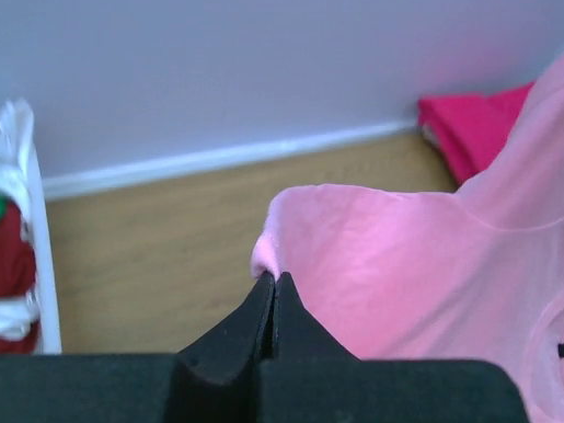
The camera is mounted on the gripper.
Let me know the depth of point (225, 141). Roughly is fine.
That's 69 cm.
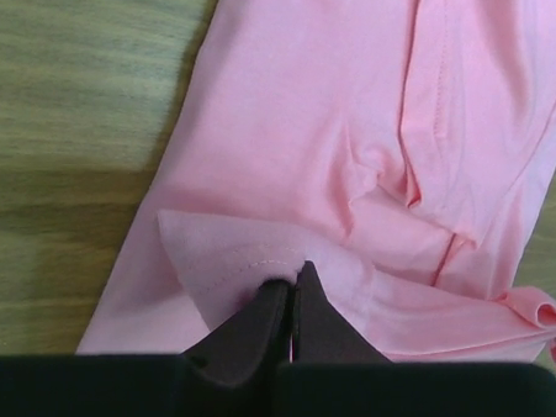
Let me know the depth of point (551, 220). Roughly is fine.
That's 33 cm.
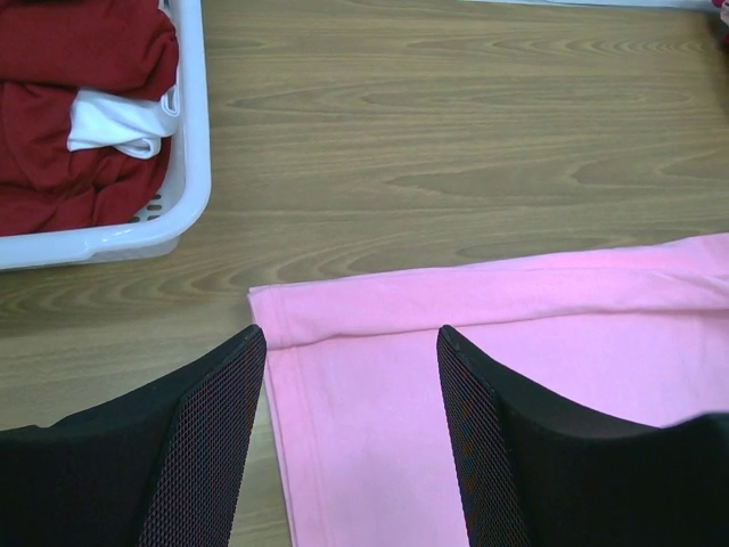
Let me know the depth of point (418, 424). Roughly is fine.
That's 33 cm.
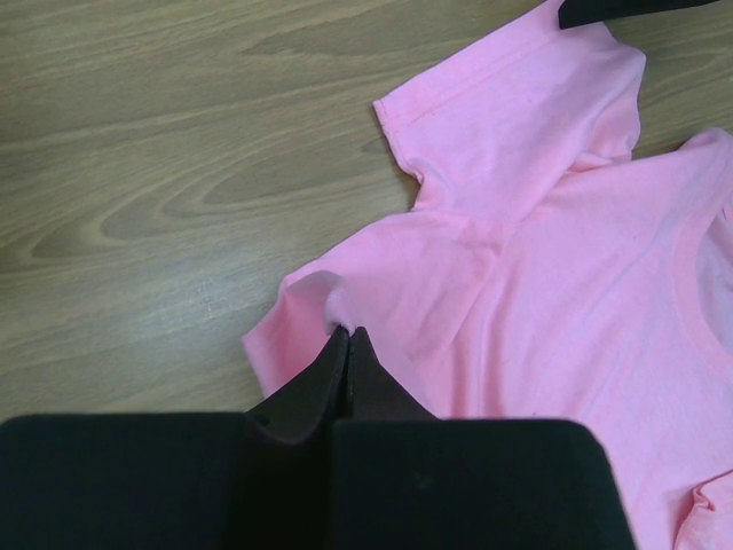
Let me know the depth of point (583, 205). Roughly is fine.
That's 28 cm.
